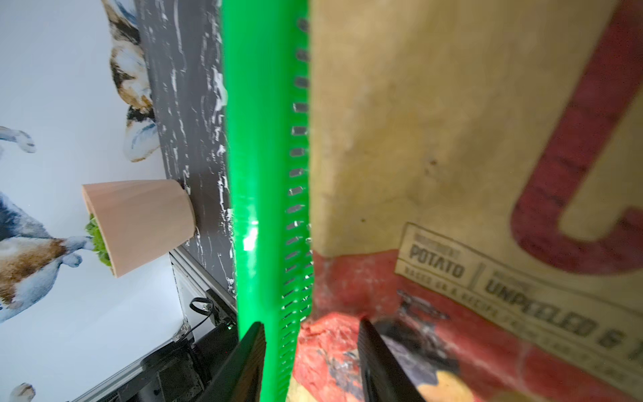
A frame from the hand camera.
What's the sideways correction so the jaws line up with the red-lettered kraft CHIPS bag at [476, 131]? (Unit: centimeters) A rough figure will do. Close to 5 centimetres to the right.
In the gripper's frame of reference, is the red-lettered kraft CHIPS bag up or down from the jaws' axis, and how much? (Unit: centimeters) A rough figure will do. Shift 8 centimetres up to line up.
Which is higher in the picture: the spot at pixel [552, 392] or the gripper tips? The gripper tips are higher in the picture.
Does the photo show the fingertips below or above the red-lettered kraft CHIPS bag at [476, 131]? The fingertips appear below the red-lettered kraft CHIPS bag at [476, 131] in the photo.
